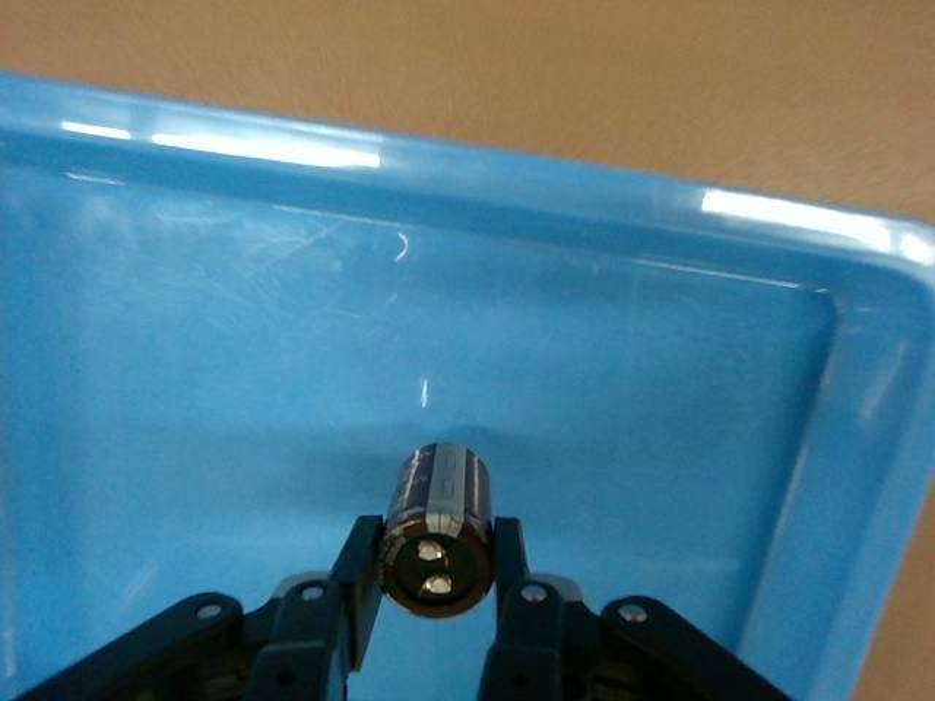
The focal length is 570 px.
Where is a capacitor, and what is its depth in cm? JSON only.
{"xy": [436, 546], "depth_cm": 14.2}
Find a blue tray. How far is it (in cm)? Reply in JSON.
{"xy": [254, 307], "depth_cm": 18.8}
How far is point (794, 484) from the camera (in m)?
0.211
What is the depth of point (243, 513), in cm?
20.6
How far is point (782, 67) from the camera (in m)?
0.179
